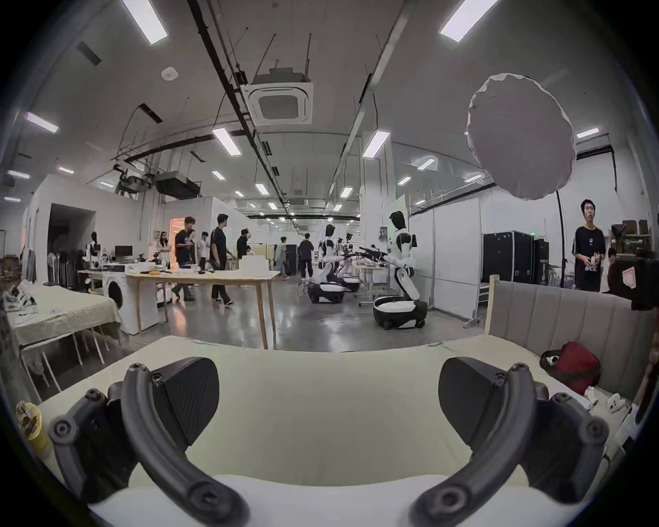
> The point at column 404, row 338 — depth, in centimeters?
Close to 203.7 centimeters.
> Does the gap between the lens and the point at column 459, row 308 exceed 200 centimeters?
yes
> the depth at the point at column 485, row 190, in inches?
About 218.7 inches.
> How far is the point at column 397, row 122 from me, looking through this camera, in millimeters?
Approximately 4761 millimeters.
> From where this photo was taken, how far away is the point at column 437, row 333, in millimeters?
Looks like 2091 millimeters.
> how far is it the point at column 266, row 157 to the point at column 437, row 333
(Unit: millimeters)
Roughly 8047 millimeters in a straight line.
